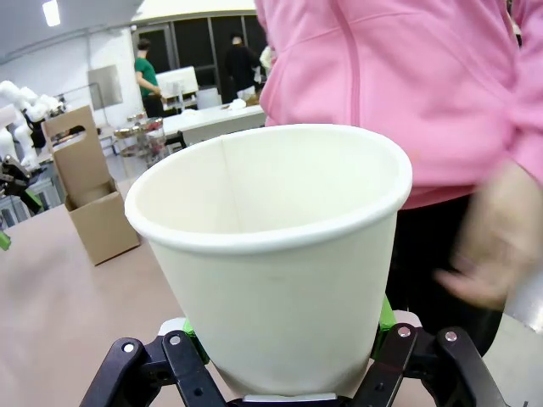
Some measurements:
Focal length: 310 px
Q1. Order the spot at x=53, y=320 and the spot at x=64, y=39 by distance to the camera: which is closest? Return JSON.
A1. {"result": "spot at x=53, y=320"}

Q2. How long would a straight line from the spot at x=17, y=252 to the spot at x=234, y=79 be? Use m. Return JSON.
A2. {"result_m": 4.26}

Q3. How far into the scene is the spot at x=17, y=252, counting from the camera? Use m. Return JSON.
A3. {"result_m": 0.48}

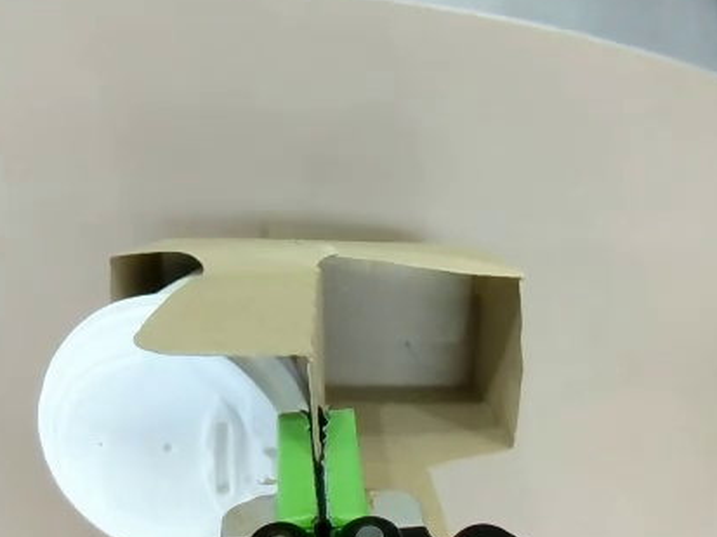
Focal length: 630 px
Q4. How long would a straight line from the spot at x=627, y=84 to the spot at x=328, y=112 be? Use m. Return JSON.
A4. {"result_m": 0.23}

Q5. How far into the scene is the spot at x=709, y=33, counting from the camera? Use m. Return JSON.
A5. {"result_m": 1.31}

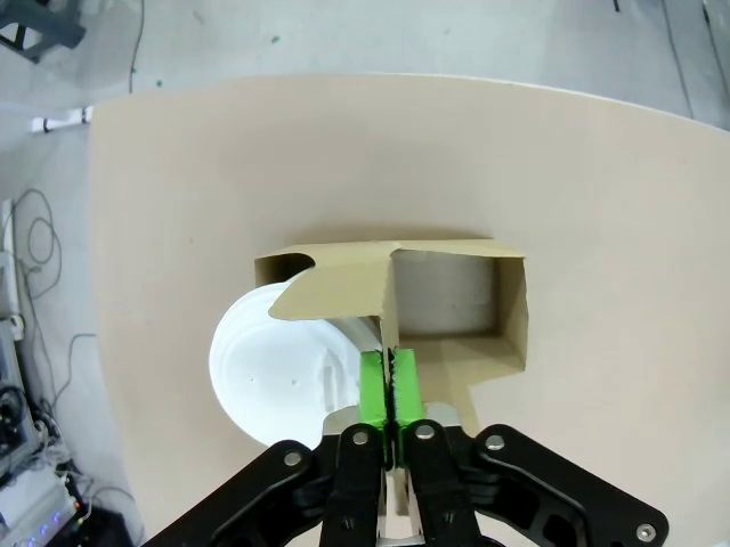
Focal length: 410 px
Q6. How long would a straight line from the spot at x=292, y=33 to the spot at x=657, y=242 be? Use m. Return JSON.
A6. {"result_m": 1.19}

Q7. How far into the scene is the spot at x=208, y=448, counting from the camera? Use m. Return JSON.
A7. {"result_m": 0.39}

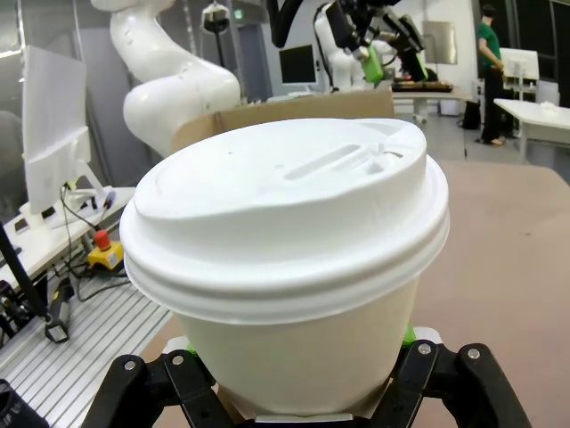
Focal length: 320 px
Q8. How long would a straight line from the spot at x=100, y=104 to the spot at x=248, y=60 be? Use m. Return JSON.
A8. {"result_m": 3.31}

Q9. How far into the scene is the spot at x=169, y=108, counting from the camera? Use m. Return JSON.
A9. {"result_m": 0.53}

